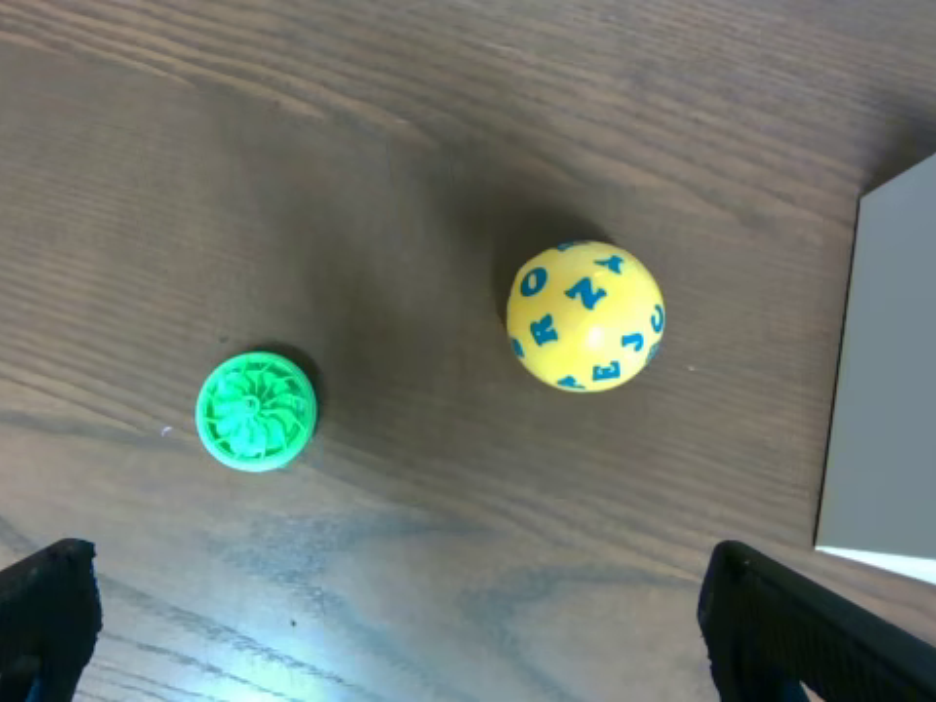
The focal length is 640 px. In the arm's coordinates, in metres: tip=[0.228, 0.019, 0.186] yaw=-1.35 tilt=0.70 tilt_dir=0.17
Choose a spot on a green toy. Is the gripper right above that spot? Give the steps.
Green toy: at (258, 398)
Going straight down, the gripper lands at: (367, 533)
Gap right in the image ≈ -0.049 m
Gap up in the image ≈ 0.056 m
Image right, in the arm's axes = (cos(yaw), sin(yaw)) = (cos(-1.35), sin(-1.35)) = (0.219, -0.976)
Image up, in the arm's axes = (-sin(yaw), cos(yaw)) = (0.976, 0.219)
Move = gap right × image right + gap up × image up = -0.049 × (0.219, -0.976) + 0.056 × (0.976, 0.219) = (0.044, 0.060) m
New position = tip + move = (0.228, 0.019) + (0.044, 0.060) = (0.272, 0.079) m
Distance to move = √(0.044² + 0.060²) = 0.074 m
Lined up (within 0.02 m)? 0.074 ≥ 0.02, so no
